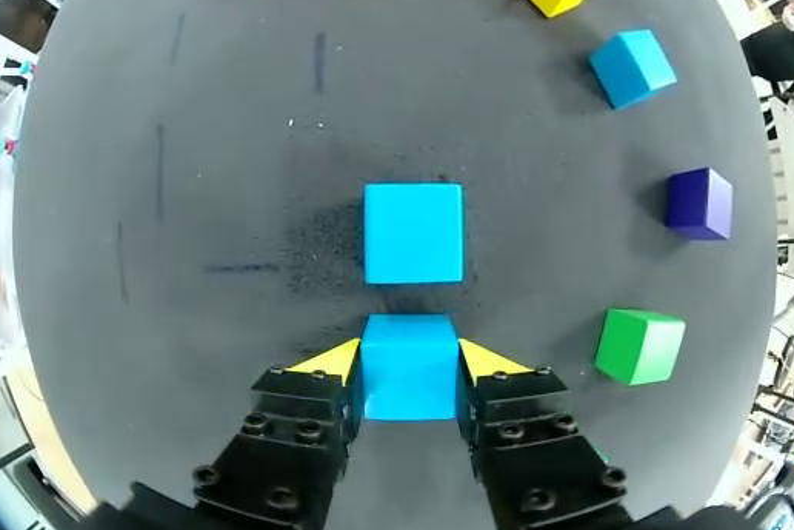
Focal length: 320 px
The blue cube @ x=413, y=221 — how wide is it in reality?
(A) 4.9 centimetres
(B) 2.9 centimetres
B
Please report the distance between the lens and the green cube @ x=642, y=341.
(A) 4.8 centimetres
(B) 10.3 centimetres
B
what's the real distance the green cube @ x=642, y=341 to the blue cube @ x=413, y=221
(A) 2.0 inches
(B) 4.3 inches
B
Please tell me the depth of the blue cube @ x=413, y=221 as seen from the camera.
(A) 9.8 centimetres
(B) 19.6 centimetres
A
